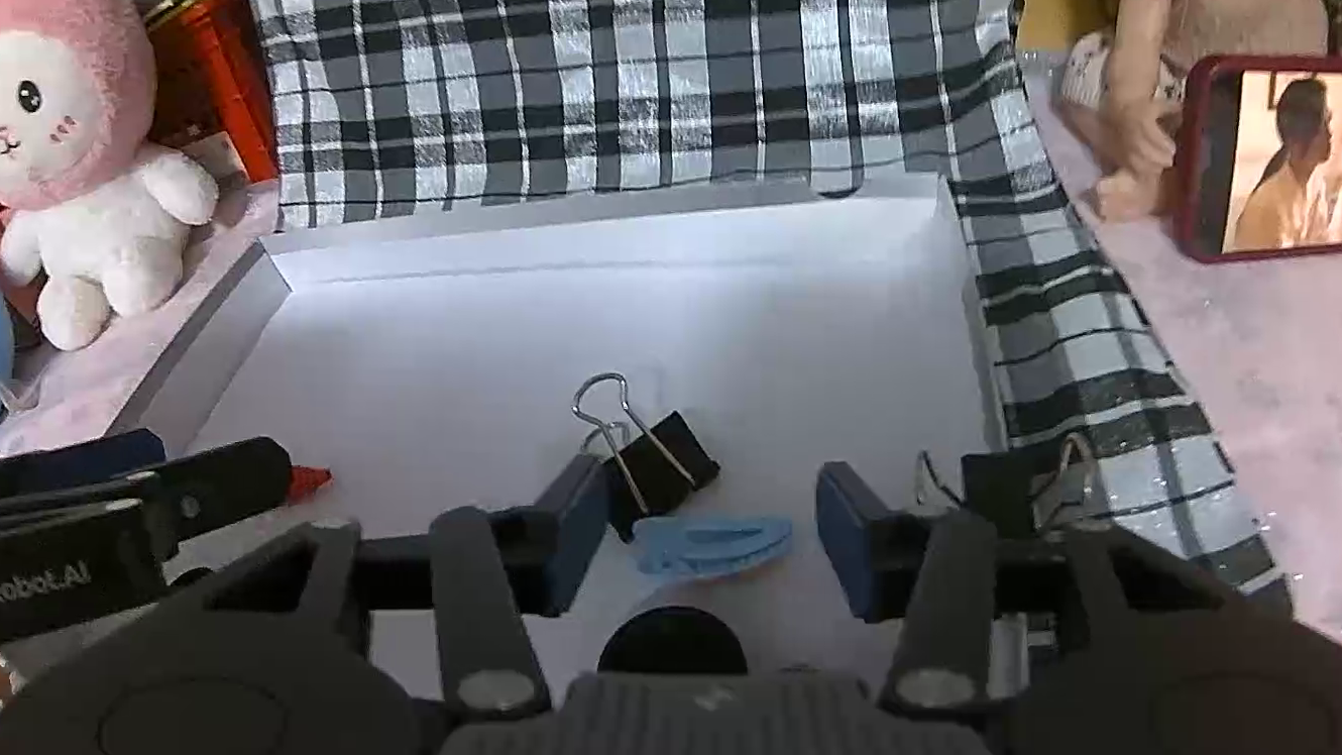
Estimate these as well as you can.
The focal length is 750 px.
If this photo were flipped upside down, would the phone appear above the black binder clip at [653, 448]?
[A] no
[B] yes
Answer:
[A]
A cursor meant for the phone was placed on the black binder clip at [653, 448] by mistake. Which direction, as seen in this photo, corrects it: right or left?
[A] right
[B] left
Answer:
[A]
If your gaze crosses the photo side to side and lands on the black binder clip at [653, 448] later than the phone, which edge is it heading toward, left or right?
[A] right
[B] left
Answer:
[B]
